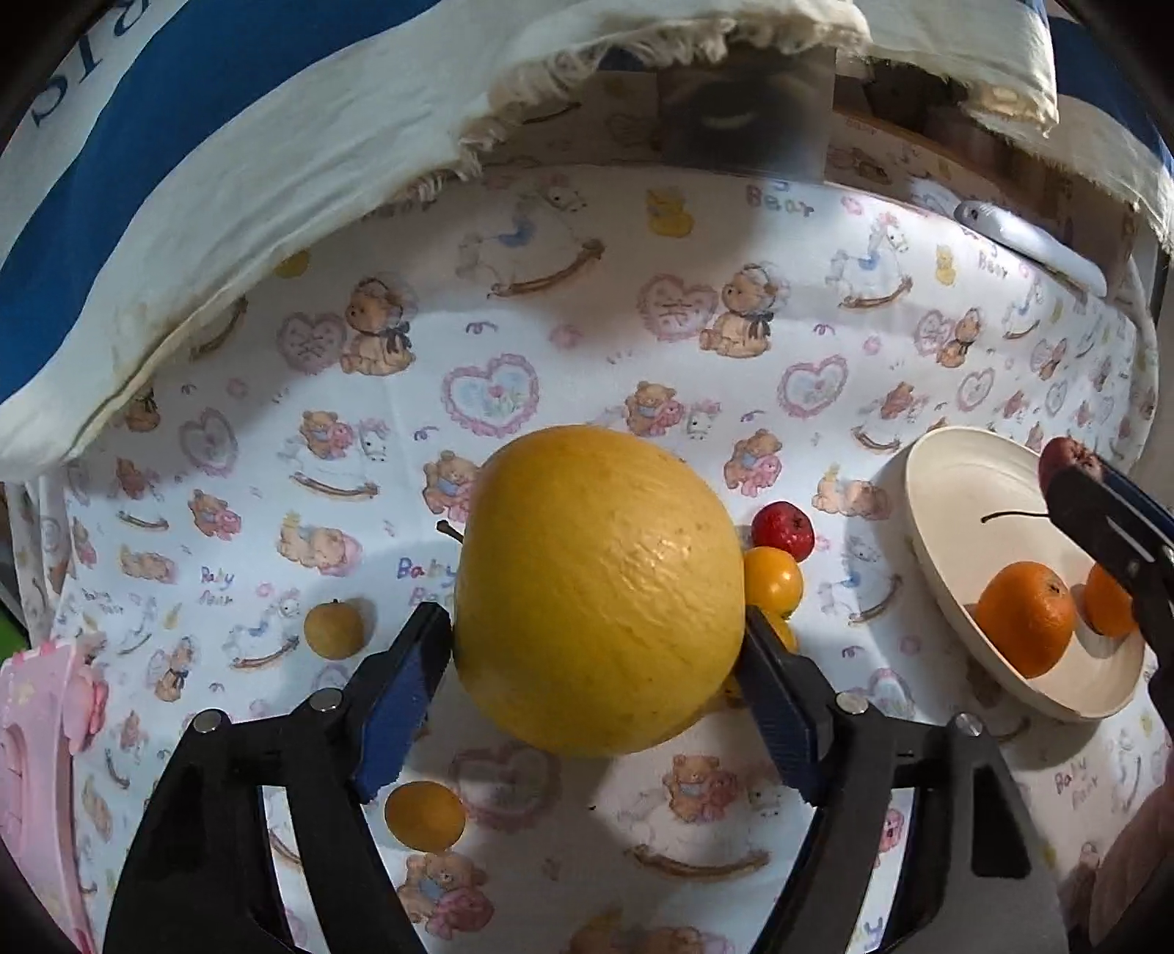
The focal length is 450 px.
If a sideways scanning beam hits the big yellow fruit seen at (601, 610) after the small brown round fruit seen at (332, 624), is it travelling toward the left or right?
Right
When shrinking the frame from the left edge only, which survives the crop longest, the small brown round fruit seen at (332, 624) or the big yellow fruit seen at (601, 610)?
The big yellow fruit
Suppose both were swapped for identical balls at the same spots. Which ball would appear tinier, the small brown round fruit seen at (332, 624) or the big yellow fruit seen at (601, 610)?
The small brown round fruit
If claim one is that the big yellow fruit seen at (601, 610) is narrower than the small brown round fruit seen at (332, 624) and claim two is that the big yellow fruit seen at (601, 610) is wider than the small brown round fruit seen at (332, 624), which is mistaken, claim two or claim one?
Claim one
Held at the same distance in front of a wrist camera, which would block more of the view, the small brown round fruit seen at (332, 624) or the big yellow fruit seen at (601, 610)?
The big yellow fruit
